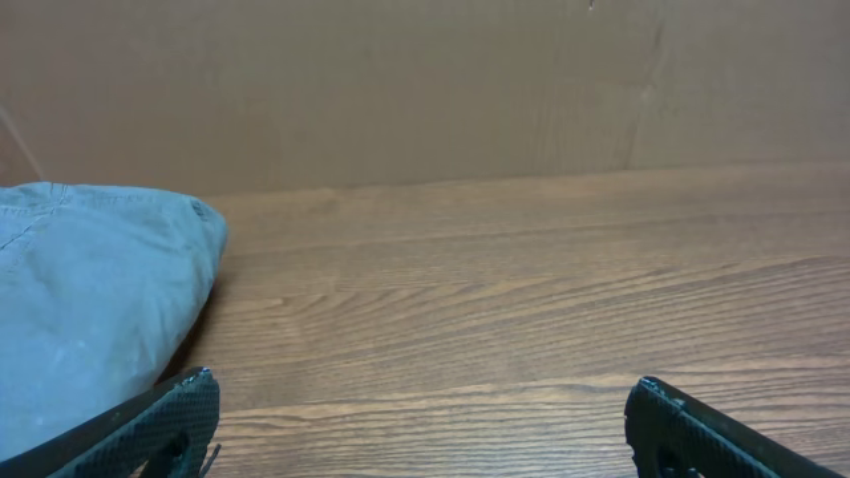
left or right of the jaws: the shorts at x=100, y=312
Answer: left
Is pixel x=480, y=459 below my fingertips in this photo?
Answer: yes
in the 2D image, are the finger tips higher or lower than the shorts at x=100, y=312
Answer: lower
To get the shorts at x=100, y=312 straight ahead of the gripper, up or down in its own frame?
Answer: down
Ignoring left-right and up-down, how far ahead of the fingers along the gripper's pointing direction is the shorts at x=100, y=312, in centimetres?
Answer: 13.6
